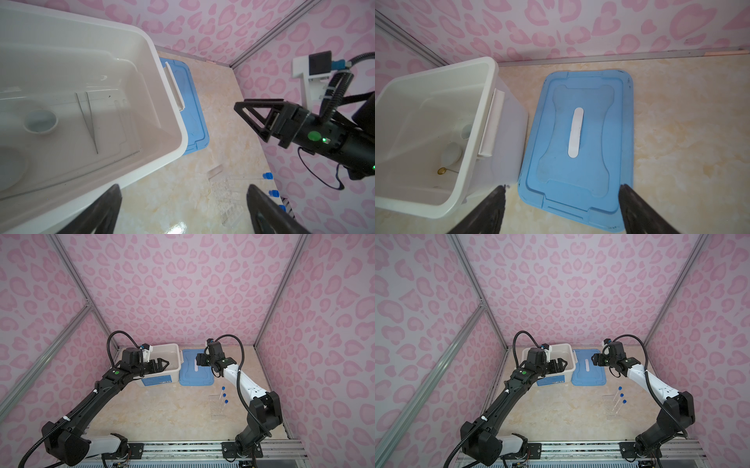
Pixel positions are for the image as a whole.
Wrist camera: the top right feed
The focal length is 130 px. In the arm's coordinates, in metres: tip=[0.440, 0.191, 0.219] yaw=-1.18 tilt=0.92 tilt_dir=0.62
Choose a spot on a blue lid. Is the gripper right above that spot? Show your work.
Blue lid: pixel (578, 141)
Going straight down, the gripper lands at: (587, 184)
Offset right in the picture ≈ -0.015 m
Offset up in the picture ≈ 0.081 m
Picture right, in the arm's axes = (cos(yaw), sin(yaw)) = (cos(-1.18), sin(-1.18)) = (0.381, -0.925)
Picture up, in the arm's axes = (-sin(yaw), cos(yaw)) = (0.925, 0.381)
Move = offset right · picture right + offset up · picture up = -0.015 · (0.381, -0.925) + 0.081 · (0.925, 0.381) = (0.069, 0.045) m
Target = tip + move = (0.440, 0.191) + (0.069, 0.045) = (0.509, 0.236) m
Length of the move = √(0.069² + 0.045²) = 0.082 m
Lined up (within 0.02 m)? 0.082 ≥ 0.02, so no
